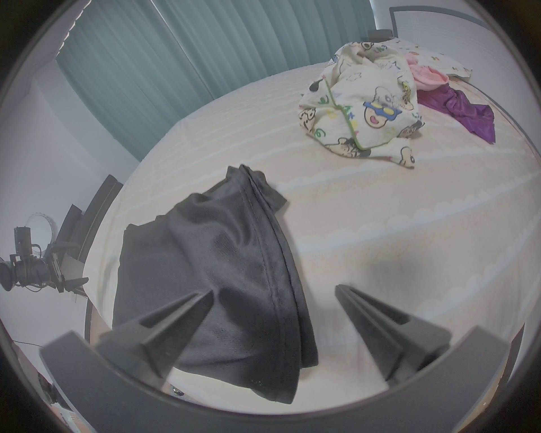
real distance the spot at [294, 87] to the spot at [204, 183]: 469 mm.
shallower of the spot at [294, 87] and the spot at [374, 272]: The spot at [374, 272].
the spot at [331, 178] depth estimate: 155 mm.
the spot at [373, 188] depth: 131 mm.
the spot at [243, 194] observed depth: 141 mm.
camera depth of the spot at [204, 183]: 241 mm.
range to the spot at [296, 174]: 175 mm.
